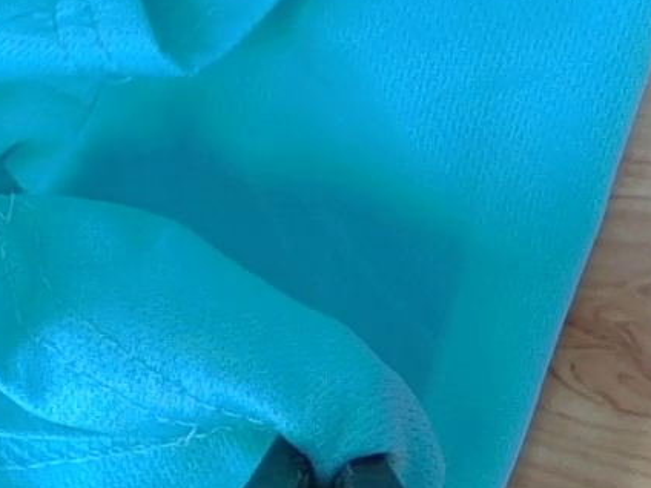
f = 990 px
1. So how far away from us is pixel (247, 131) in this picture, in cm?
approx. 17.5 cm
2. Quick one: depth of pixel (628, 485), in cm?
approx. 18.7 cm
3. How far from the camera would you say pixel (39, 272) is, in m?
approx. 0.143 m
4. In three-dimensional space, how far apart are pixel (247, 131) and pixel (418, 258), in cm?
approx. 3.7 cm
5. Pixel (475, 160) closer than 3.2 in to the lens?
no
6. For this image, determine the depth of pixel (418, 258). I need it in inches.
approx. 6.9 in
